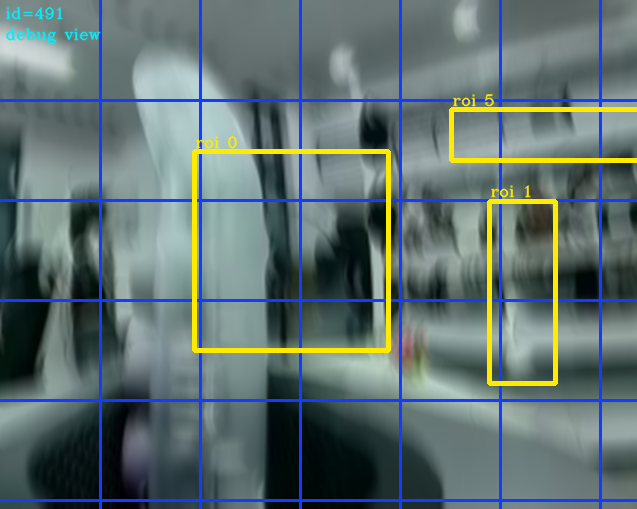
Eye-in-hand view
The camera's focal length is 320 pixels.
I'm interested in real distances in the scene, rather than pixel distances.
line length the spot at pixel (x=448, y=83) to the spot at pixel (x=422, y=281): 5 feet
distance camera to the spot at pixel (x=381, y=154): 5 feet
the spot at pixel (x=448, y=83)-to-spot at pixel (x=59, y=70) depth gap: 2 feet
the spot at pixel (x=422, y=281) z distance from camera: 9 feet
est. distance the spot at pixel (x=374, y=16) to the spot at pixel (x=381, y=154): 4 feet
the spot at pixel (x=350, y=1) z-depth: 7 feet
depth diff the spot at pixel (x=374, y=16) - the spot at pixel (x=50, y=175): -2 feet
